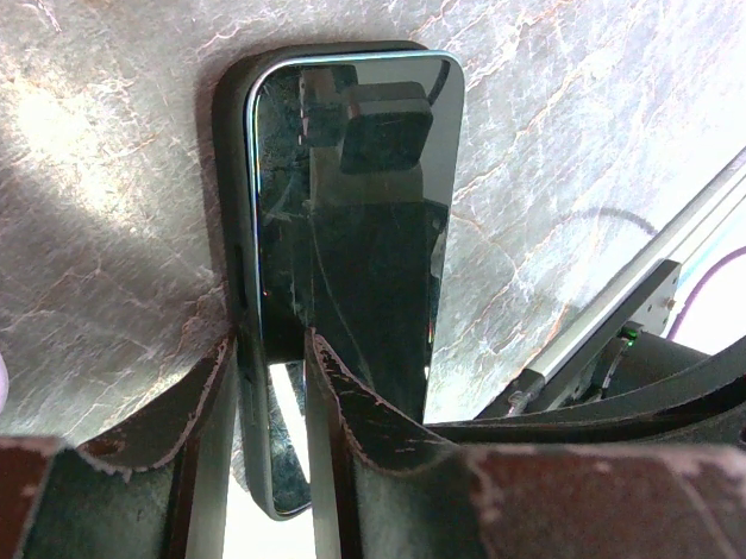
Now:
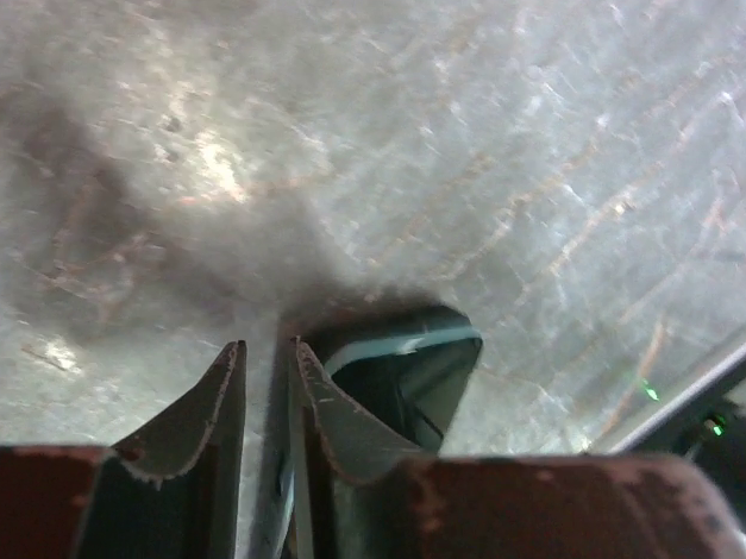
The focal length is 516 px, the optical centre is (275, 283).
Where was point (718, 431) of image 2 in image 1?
[629, 342]
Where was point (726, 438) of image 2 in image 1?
[637, 348]
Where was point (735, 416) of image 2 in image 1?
[642, 332]
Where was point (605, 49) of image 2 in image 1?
out of view
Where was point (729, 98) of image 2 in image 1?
out of view
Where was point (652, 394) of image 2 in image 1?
[583, 306]
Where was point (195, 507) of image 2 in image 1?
on the gripper
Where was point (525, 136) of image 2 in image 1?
out of view
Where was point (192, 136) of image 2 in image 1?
out of view
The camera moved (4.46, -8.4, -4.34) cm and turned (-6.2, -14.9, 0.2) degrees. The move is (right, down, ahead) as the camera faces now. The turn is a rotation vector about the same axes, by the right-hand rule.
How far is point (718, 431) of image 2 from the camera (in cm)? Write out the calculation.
Match in image 1: (629, 342)
Lens distortion: small
With the camera's turn undone = (629, 342) rotated by (6.2, 14.9, -0.2) degrees = (872, 292)
Shift in x = 872 - 718 = 154 px
Pixels from centre = 872 - 275 = 597 px
Depth = (focal length × move right - pixels from centre × move ahead) / shift = (516 × 4.46 - 597 × (-4.34)) / 154 = (2301.36 - (-2590.98)) / 154 = 4892.34 / 154 = 31.8 cm
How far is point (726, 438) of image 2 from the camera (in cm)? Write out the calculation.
Match in image 1: (637, 348)
Lens distortion: small
With the camera's turn undone = (637, 348) rotated by (6.2, 14.9, -0.2) degrees = (884, 300)
Shift in x = 884 - 726 = 158 px
Pixels from centre = 884 - 275 = 609 px
Depth = (focal length × move right - pixels from centre × move ahead) / shift = (516 × 4.46 - 609 × (-4.34)) / 158 = (2301.36 - (-2643.06)) / 158 = 4944.42 / 158 = 31.3 cm
